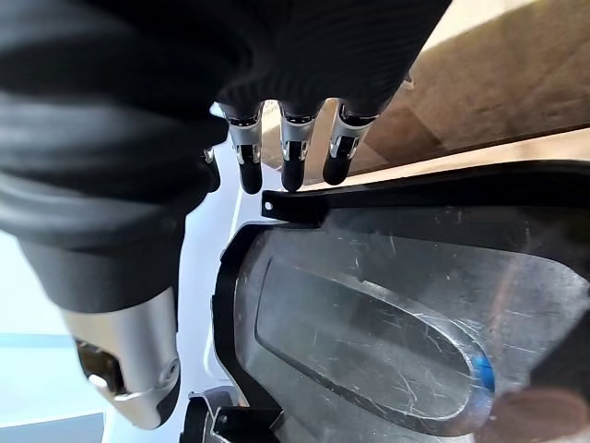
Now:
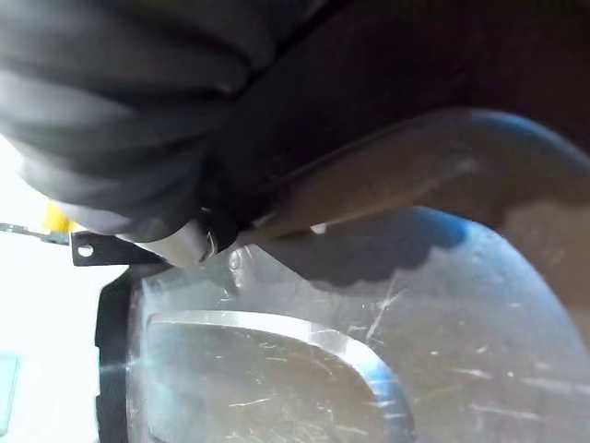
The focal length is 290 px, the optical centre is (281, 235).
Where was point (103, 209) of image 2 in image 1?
moved
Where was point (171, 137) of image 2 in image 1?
on the gripper
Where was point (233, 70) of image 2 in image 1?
on the gripper
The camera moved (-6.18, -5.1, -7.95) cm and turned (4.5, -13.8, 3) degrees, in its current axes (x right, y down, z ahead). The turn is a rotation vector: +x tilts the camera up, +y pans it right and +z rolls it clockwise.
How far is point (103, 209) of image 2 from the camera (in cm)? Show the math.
Match in image 1: it moved, so can't triangulate
Estimated depth ≈ 9.1 cm
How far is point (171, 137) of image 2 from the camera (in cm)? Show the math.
Match in image 1: it moves with the camera, so can't triangulate
Estimated depth ≈ 6.2 cm
